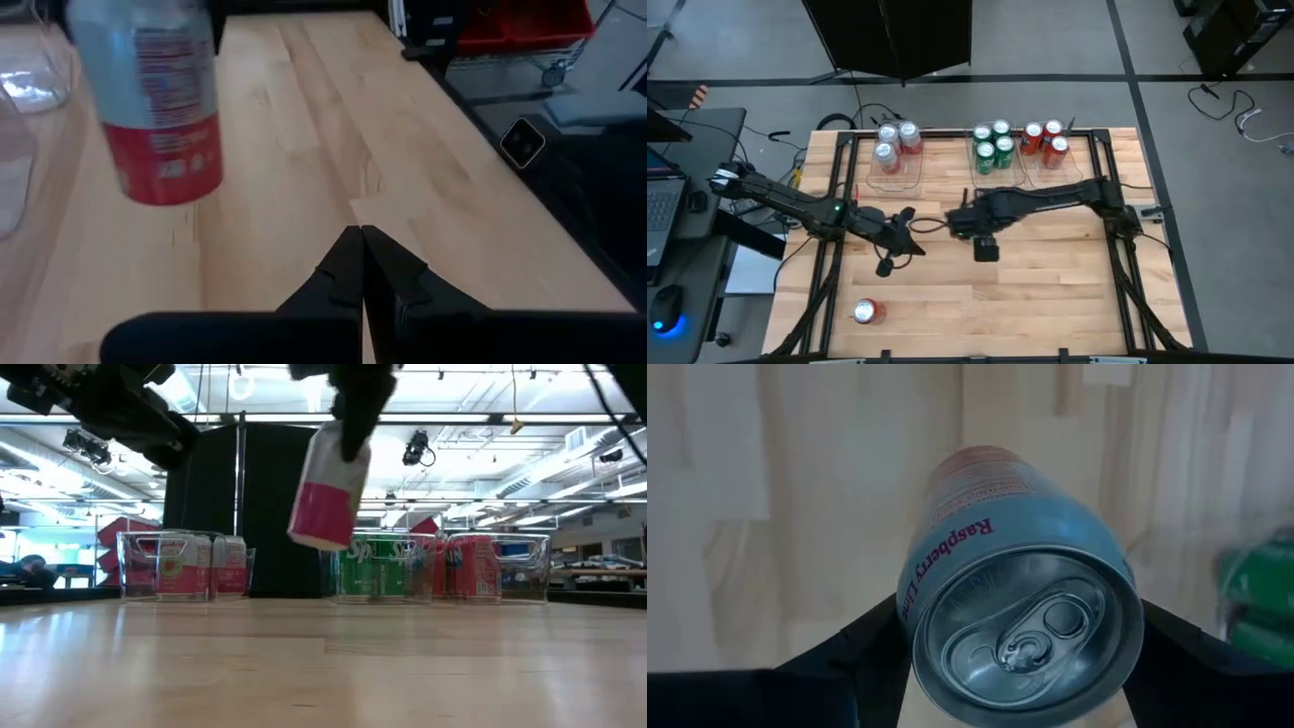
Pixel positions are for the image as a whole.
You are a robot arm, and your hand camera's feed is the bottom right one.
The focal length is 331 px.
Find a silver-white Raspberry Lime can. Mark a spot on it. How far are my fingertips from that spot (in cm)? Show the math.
Where the fingertips would meet: at (1005, 604), depth ≈ 10.9 cm
Silver-white Raspberry Lime can: at (1016, 606), depth ≈ 7.8 cm
Forward = object depth - fingertip depth = 7.8 - 10.9 = -3.1 cm
Right of the fingertips ≈ 0.0 cm
Down from the fingertips ≈ -0.5 cm
Straight-line distance = sqrt(forward^2 + right^2 + down^2) = sqrt((-3.1)^2 + 0.0^2 + (-0.5)^2) = 3.1 cm
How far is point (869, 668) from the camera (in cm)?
6.7
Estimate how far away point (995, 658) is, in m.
0.08
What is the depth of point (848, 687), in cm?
5.9
